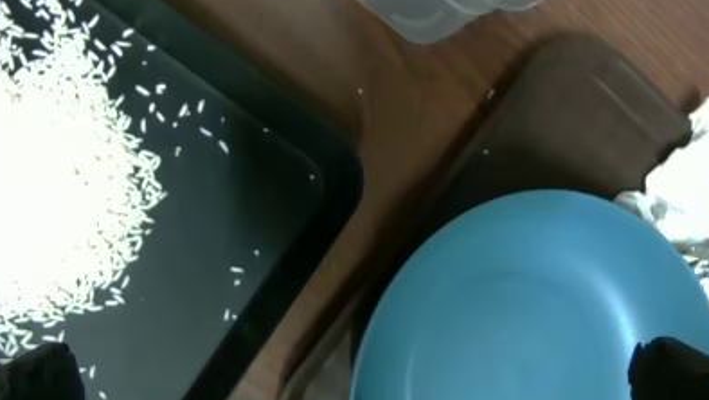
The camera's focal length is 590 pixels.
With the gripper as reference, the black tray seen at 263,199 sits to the left.
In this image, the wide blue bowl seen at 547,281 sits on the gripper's right.
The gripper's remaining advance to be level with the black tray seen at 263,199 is eighteen centimetres.
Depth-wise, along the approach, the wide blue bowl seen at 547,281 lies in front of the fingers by nineteen centimetres.
